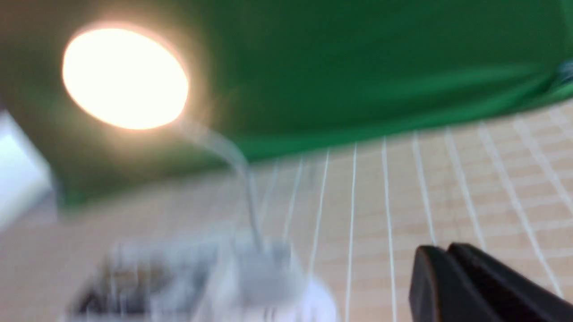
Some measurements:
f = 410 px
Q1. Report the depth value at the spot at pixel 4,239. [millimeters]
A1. 882mm

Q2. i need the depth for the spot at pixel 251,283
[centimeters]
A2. 41cm

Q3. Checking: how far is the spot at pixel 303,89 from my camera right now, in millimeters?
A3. 683mm

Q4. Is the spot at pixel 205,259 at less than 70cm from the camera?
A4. yes

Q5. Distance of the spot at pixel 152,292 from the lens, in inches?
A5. 20in

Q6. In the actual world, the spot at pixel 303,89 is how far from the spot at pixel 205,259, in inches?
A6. 13in

